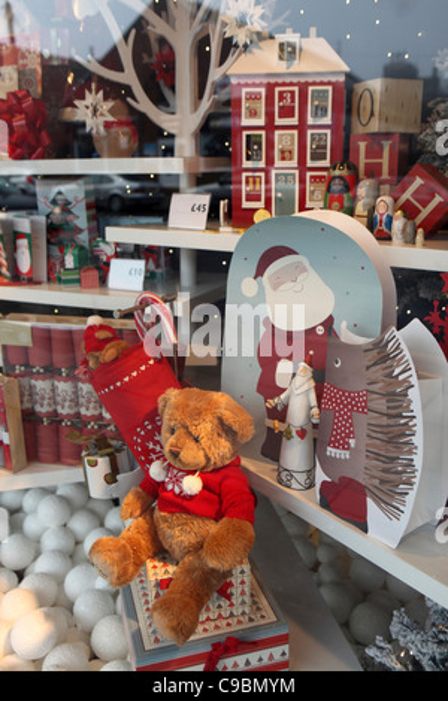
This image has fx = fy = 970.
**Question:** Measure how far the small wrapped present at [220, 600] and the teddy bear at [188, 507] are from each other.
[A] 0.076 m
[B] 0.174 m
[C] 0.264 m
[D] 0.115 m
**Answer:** [D]

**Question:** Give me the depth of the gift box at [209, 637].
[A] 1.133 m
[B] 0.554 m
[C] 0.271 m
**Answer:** [A]

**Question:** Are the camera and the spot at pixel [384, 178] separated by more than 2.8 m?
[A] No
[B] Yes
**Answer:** [A]

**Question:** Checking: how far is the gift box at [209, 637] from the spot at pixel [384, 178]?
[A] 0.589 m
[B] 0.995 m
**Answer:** [A]

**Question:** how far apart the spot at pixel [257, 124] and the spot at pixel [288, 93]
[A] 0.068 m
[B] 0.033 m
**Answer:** [A]

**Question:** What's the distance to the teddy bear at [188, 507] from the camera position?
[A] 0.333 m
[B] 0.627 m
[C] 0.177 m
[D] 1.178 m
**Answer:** [D]

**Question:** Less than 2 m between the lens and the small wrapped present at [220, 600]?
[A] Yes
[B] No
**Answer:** [A]

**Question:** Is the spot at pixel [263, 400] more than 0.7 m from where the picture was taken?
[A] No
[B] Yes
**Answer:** [B]

